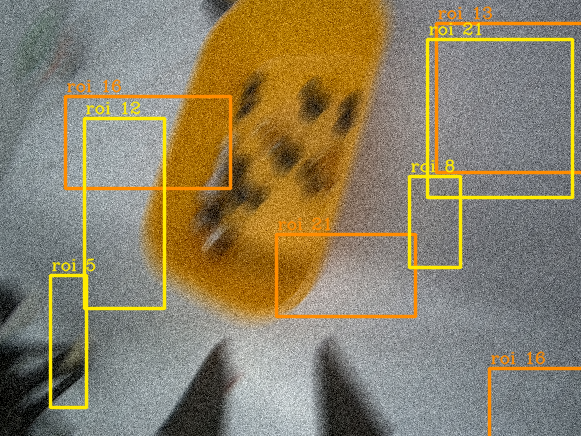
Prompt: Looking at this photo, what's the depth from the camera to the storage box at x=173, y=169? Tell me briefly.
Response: The depth is 23.1 cm.

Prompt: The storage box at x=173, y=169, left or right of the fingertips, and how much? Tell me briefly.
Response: It comes to 9.3 cm left.

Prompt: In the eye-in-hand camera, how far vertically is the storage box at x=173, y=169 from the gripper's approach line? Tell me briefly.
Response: Move 2.3 cm up.

